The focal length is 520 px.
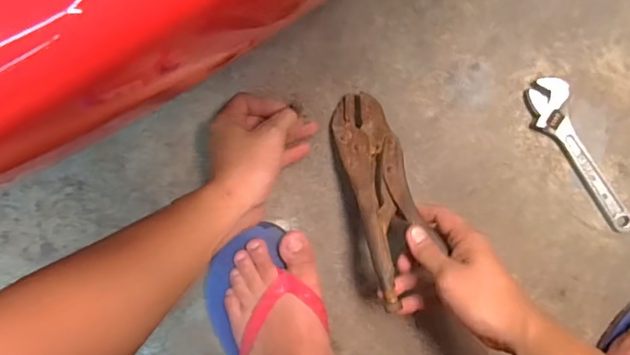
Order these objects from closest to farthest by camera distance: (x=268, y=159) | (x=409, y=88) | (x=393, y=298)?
(x=268, y=159), (x=393, y=298), (x=409, y=88)

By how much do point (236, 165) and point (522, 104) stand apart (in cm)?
32.4

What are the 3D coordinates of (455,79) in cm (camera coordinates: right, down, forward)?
(15.3, -10.6, 56.3)

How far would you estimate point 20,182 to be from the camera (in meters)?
0.58

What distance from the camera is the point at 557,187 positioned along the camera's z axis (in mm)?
575

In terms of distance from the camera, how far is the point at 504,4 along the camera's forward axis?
547mm

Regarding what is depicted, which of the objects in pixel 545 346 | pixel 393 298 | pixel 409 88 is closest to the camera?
pixel 545 346

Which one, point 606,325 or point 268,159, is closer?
point 268,159

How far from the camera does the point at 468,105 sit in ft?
1.85

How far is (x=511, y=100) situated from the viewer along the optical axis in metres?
0.56

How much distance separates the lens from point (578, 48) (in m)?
0.56

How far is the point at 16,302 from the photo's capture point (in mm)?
309

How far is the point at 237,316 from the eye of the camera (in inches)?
22.38

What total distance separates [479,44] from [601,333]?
36.2 cm

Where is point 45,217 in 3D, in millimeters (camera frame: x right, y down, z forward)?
(-300, 45, 592)

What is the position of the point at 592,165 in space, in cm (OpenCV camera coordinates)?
(30.6, -1.3, 56.6)

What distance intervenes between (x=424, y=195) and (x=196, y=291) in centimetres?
28.3

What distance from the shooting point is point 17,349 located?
11.44 inches

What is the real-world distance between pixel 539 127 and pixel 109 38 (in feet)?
1.66

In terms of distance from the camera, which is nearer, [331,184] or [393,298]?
[393,298]

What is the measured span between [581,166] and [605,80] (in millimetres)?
97

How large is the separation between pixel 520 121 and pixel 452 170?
0.299 ft
